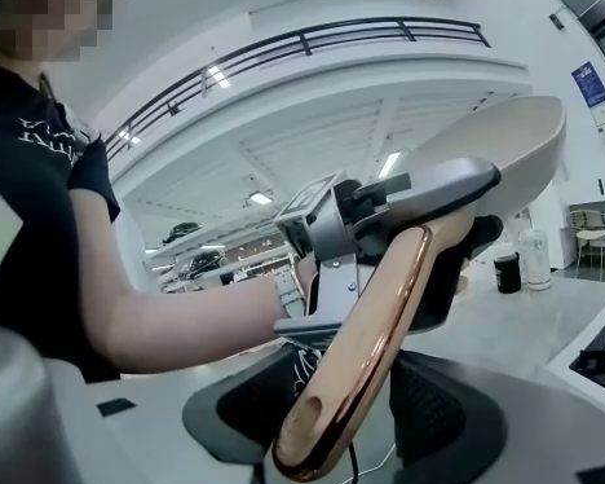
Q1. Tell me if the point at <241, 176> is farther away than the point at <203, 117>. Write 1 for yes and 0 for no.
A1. 1

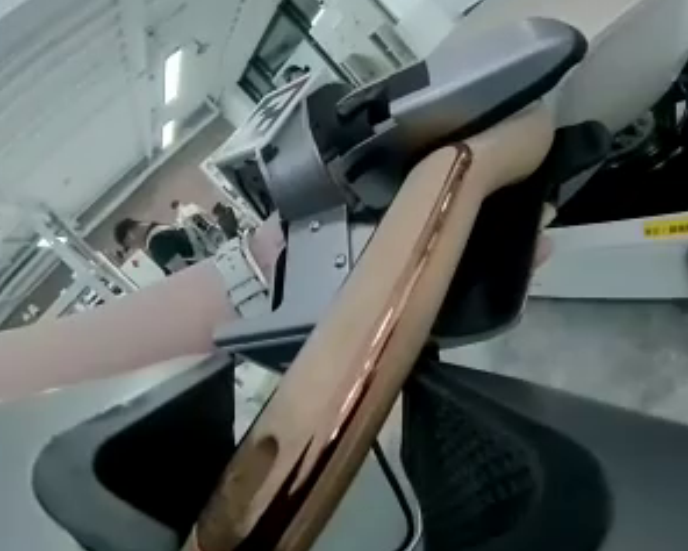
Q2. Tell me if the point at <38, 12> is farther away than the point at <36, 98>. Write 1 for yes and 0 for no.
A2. 0

